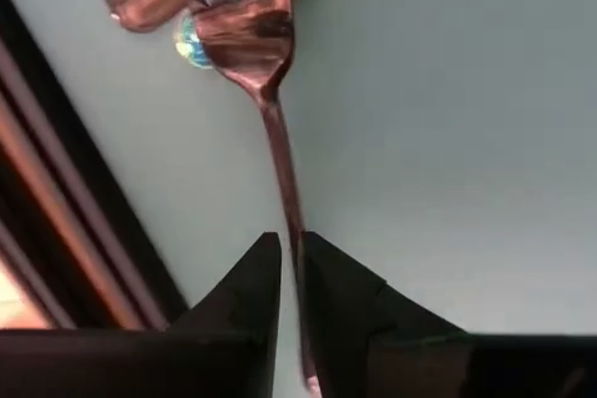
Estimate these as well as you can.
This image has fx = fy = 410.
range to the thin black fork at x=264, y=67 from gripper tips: 5cm
